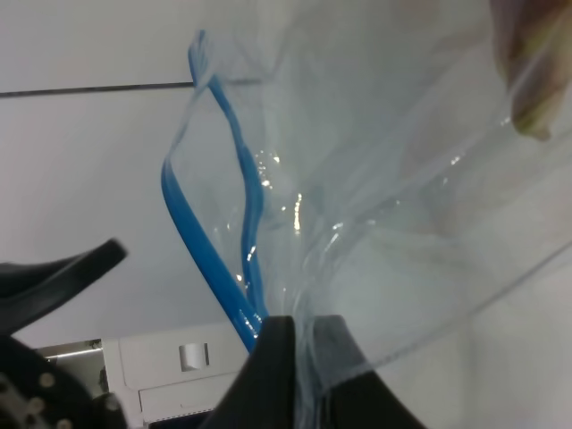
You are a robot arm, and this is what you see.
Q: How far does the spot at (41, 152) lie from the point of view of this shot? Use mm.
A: 728 millimeters.
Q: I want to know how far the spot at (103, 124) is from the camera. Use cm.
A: 72.1 centimeters.
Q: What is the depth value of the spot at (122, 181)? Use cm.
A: 75.3 centimeters.
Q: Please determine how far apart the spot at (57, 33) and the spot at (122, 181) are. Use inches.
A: 7.9 inches.
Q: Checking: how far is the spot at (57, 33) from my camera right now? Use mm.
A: 660 millimeters.
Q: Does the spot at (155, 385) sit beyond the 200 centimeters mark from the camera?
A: No.
